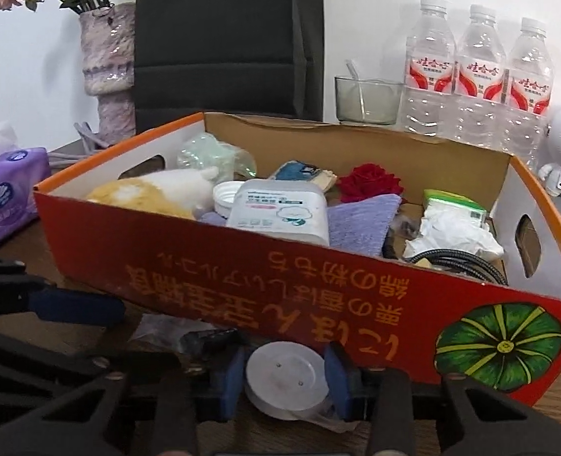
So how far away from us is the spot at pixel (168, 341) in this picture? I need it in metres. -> roughly 0.188 metres
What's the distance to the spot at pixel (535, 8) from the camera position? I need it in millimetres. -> roughly 320 millimetres
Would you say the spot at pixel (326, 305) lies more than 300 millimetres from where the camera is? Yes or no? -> no
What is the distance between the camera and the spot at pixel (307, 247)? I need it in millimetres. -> roughly 144 millimetres
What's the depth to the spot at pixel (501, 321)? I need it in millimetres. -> roughly 125 millimetres
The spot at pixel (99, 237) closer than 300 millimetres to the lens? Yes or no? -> yes
